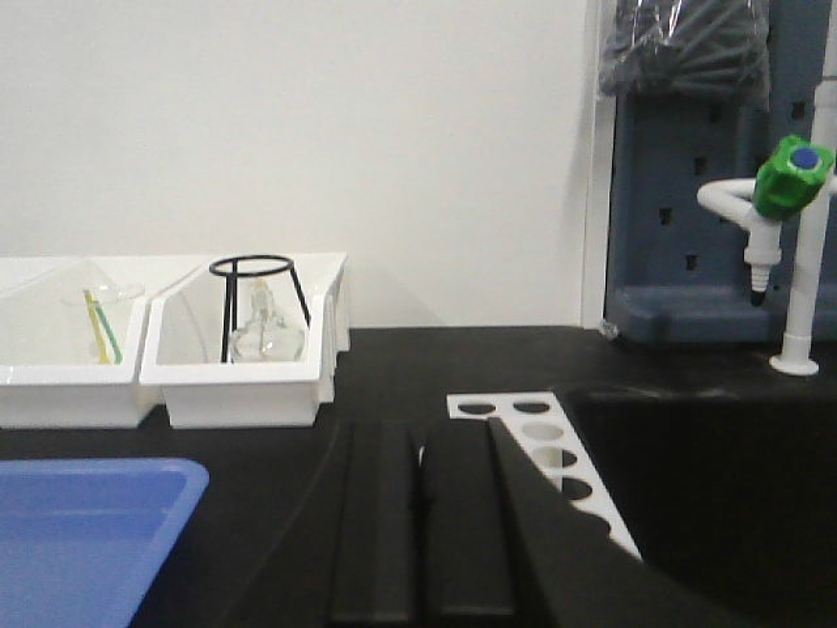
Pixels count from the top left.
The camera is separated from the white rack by 0.374 m.
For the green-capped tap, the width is 0.039 m.
